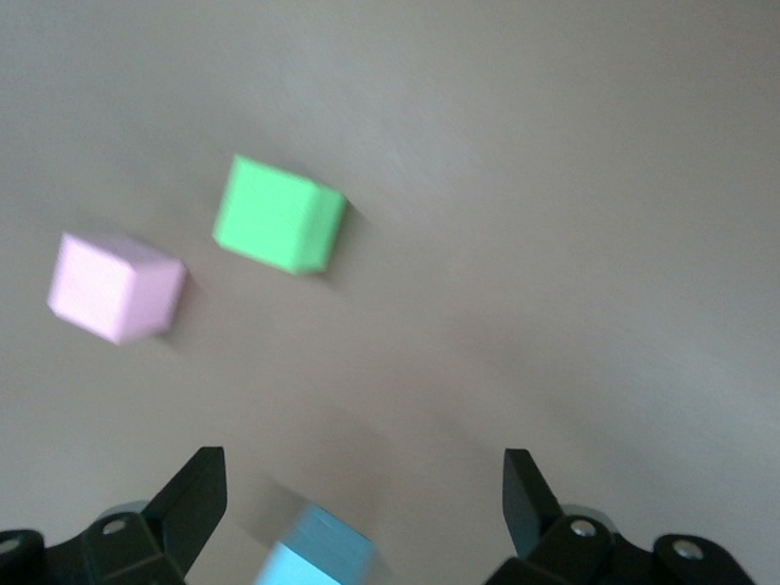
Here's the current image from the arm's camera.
- d(the green block at (x=280, y=218), the pink block at (x=115, y=285)): 14.1cm.
- width (the green block at (x=280, y=218)): 6.3cm.
- real length of the green block at (x=280, y=218): 8.8cm.
